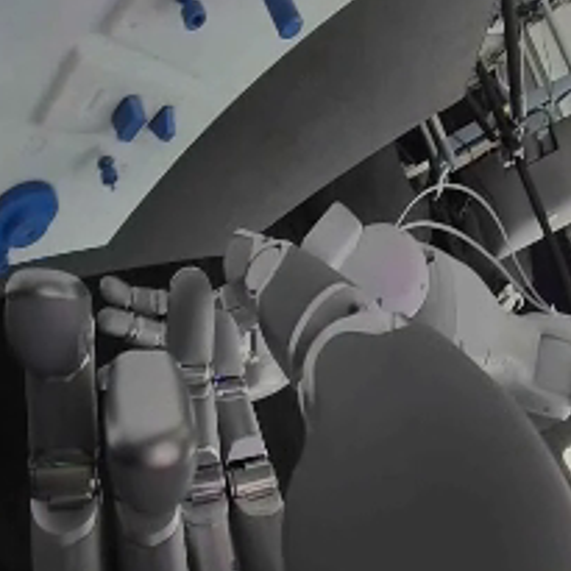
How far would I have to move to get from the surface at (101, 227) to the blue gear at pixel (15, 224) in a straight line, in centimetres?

My estimate is 13.5 cm.

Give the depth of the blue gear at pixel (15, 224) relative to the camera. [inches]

Looks like 10.0 in.

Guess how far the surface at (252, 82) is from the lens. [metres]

Maybe 0.329 m.

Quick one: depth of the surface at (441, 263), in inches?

14.0 in.

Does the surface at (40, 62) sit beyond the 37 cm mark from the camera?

Nope.

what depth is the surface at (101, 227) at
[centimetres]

The camera is 39.0 cm from the surface at (101, 227).

